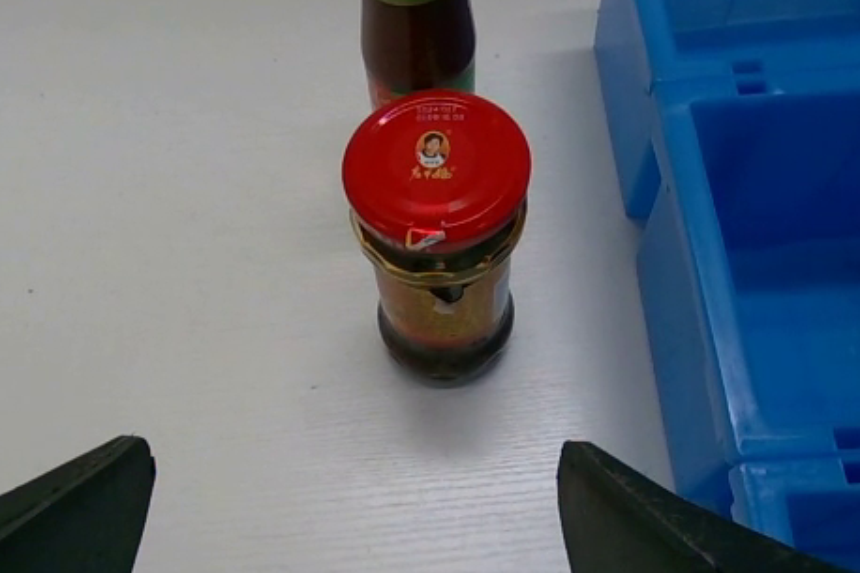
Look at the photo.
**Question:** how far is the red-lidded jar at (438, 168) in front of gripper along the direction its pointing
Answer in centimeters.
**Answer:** Approximately 13.3 cm.

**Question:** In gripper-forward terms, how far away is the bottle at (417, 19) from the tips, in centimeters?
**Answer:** Approximately 22.3 cm.

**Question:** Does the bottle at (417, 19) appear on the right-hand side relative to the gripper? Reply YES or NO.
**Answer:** YES.

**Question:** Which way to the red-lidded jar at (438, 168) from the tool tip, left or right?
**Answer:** Right.

